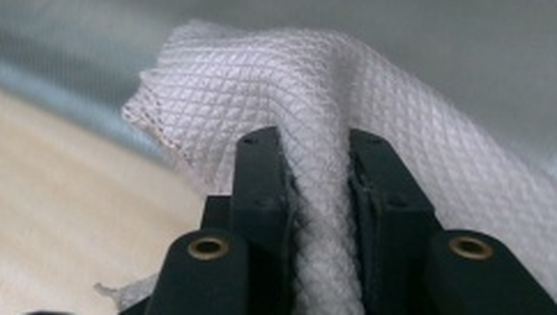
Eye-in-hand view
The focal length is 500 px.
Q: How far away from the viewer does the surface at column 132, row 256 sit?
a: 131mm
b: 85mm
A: a: 131mm
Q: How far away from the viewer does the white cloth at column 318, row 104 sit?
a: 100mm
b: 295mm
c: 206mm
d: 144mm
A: a: 100mm
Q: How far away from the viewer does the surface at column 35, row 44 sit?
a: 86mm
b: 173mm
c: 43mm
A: b: 173mm
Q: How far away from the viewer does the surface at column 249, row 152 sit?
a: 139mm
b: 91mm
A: b: 91mm
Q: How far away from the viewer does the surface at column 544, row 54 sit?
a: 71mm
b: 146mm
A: b: 146mm
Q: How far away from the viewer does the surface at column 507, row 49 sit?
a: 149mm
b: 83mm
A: a: 149mm
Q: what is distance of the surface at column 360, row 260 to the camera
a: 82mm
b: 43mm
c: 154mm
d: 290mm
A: a: 82mm
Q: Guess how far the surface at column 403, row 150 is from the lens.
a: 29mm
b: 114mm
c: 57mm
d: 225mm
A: b: 114mm
